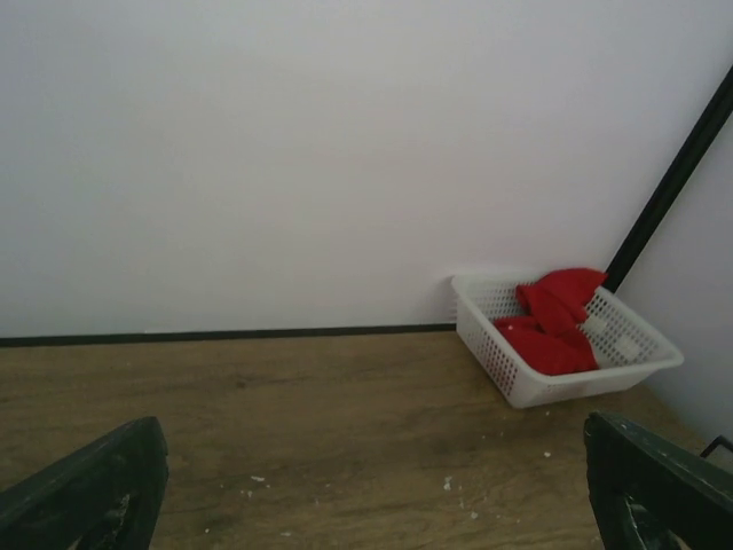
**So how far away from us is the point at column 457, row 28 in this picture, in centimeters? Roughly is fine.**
57 cm

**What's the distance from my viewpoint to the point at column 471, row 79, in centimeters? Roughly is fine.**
62 cm

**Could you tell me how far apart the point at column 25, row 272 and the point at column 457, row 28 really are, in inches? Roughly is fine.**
25 in

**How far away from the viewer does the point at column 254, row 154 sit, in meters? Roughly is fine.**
0.58 m

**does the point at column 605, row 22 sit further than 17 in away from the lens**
Yep

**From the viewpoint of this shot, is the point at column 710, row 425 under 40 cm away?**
Nope

